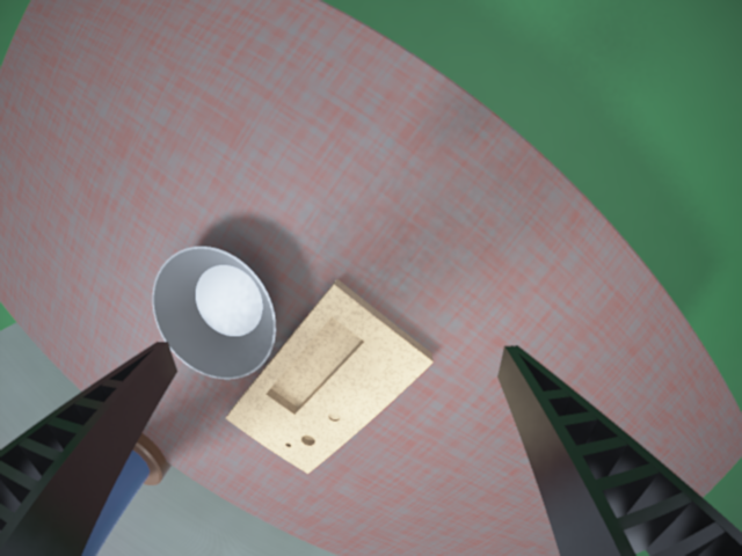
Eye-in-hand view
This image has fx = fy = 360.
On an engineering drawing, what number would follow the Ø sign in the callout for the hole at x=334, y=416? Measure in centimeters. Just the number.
1.1
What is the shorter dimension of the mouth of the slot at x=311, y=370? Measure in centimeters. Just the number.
3.2
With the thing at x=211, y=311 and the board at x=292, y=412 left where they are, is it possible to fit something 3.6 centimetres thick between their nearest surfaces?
Nope.
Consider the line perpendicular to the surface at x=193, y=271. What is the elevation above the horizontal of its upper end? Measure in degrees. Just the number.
32
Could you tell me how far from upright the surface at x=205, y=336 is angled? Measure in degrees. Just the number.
32
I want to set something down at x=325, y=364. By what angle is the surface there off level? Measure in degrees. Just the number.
0
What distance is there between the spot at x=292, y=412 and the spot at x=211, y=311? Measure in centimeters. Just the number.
11.6
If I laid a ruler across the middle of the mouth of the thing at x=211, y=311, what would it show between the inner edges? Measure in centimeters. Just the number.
10.7
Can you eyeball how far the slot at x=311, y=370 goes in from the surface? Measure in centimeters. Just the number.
1.2
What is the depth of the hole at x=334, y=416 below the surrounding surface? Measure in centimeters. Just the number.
0.3
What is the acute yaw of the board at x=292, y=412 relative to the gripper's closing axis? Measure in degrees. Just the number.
50
